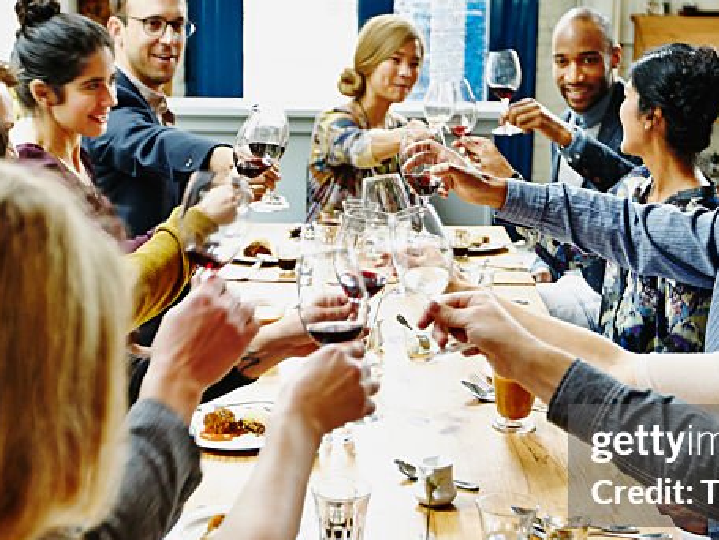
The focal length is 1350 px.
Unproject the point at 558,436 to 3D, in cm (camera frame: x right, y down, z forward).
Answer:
(36, 30, 241)

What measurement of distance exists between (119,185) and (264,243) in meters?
0.47

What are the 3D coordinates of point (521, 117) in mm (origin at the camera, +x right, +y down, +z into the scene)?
(482, -453, 4002)

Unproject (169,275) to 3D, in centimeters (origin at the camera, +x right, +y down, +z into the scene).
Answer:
(-29, 1, 211)

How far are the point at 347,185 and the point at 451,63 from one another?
298 centimetres

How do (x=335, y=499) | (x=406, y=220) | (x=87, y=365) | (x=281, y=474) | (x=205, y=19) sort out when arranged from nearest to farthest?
(x=87, y=365)
(x=281, y=474)
(x=335, y=499)
(x=406, y=220)
(x=205, y=19)

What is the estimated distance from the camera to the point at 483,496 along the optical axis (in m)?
2.11

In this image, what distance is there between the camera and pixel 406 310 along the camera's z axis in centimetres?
225

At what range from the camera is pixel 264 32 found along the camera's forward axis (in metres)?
6.84

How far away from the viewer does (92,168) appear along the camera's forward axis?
4037 mm

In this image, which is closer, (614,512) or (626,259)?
(614,512)

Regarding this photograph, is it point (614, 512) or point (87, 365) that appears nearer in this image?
point (87, 365)

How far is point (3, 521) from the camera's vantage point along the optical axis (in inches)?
40.3

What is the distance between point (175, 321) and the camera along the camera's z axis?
1466mm

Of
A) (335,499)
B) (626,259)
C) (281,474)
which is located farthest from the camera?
(626,259)

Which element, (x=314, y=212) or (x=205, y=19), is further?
(x=205, y=19)

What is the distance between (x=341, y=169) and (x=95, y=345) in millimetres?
3575

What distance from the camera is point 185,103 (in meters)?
6.08

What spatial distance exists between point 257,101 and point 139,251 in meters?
4.49

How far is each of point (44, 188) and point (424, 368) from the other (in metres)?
1.86

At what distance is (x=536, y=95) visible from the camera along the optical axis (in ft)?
24.4

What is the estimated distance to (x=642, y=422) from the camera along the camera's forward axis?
72.9 inches

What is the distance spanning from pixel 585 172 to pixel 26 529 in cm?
334
